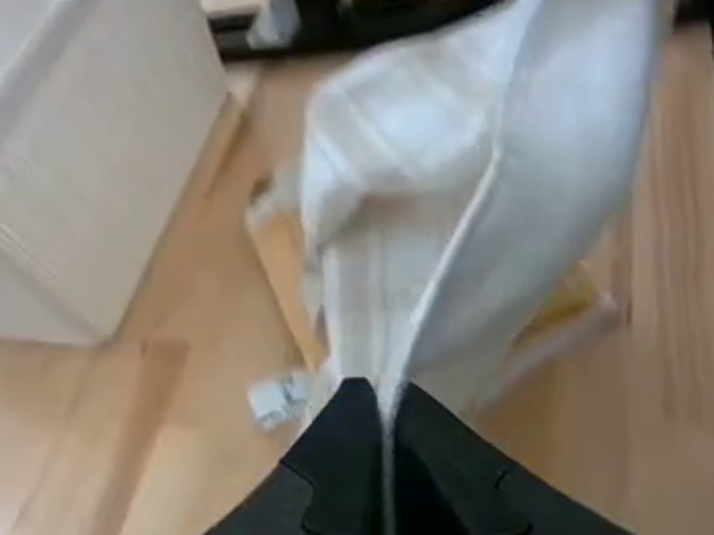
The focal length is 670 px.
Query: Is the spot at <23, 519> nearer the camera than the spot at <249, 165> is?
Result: Yes
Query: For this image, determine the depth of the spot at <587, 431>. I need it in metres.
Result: 0.415 metres
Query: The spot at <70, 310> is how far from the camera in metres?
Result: 0.500 metres
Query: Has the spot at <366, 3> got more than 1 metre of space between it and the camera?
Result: No
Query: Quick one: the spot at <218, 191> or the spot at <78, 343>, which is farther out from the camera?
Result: The spot at <218, 191>
